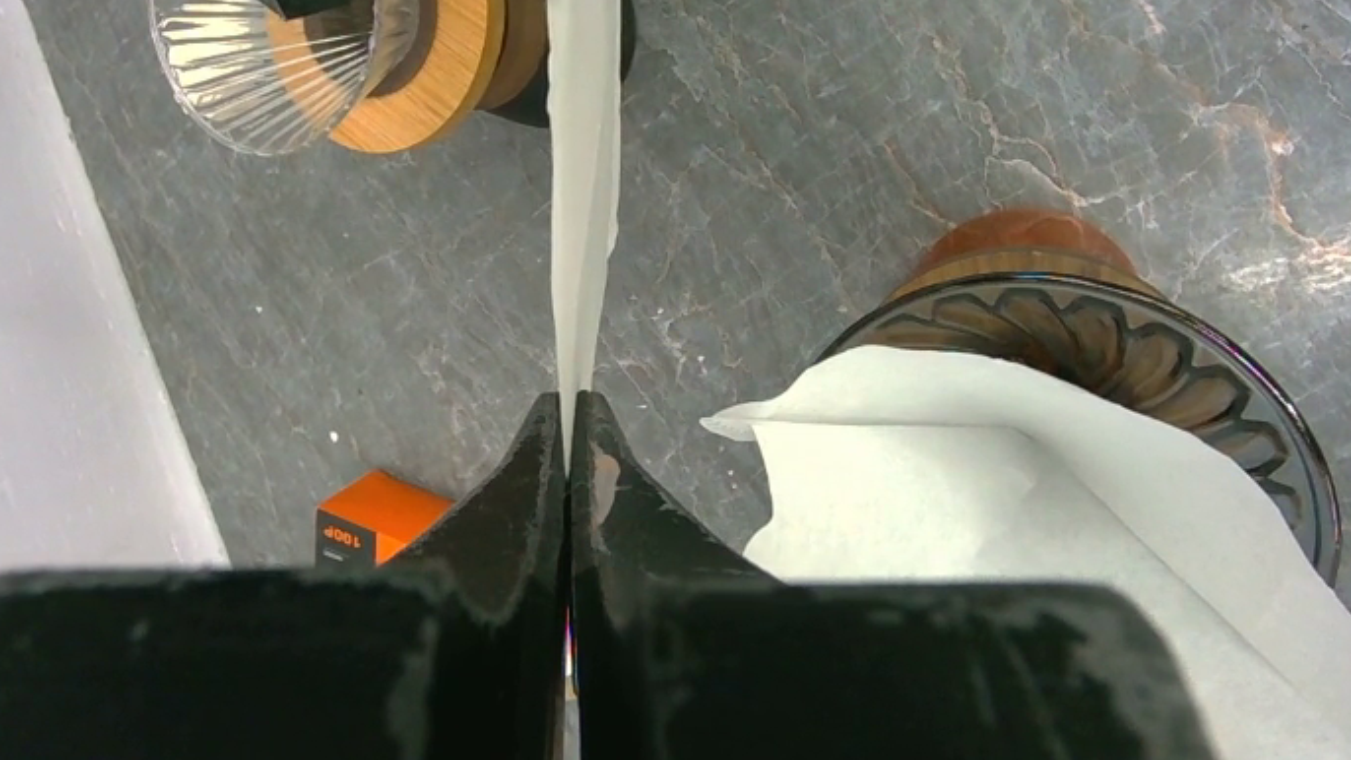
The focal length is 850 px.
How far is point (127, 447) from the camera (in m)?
0.621
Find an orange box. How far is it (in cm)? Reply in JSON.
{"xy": [381, 510], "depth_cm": 50.0}
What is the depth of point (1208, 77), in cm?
31.2
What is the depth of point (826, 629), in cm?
3.2
